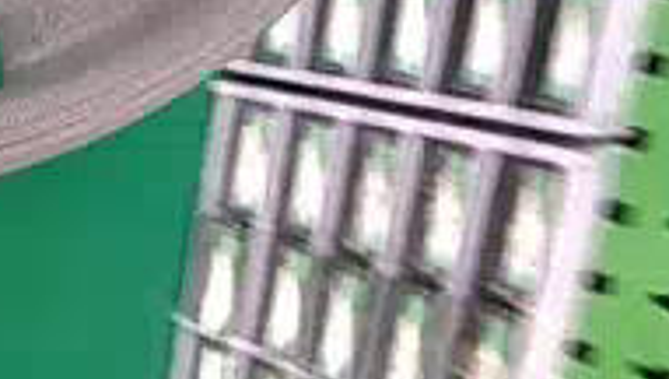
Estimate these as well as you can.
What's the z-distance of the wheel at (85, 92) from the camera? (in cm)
approximately 12.9 centimetres

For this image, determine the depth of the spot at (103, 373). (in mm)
approximately 455 millimetres

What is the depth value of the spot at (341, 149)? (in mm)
approximately 449 millimetres

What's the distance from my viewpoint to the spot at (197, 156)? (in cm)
approximately 48.6 centimetres

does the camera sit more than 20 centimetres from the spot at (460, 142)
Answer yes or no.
yes

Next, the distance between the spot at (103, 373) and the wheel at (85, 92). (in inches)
approximately 14.4 inches

